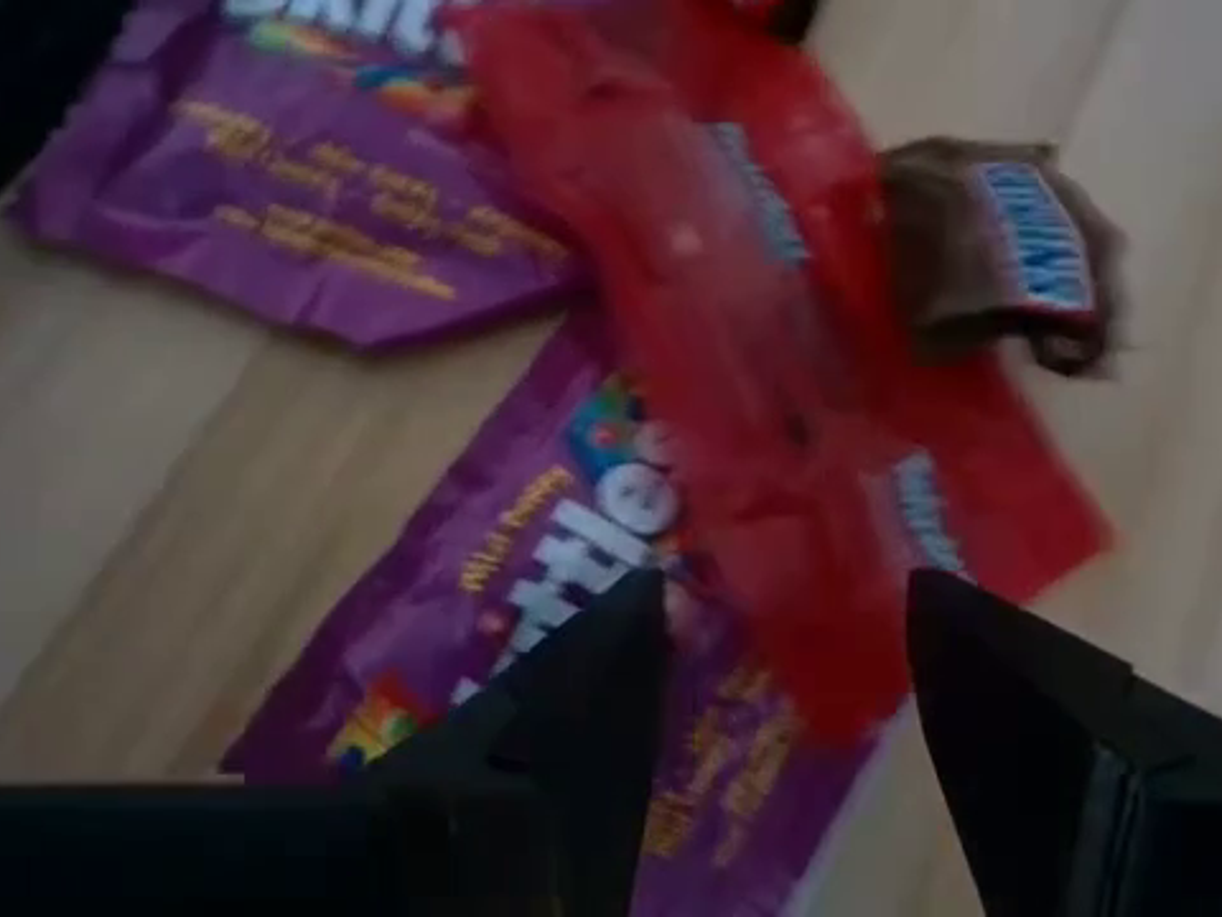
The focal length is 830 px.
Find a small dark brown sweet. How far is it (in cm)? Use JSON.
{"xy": [1006, 243], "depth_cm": 11.4}
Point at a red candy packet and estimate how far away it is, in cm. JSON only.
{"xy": [871, 469], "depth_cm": 11.9}
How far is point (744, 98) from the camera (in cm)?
13.3
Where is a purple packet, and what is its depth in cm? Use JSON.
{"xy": [266, 166], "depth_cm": 11.0}
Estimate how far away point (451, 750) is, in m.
0.062
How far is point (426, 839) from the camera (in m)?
0.040
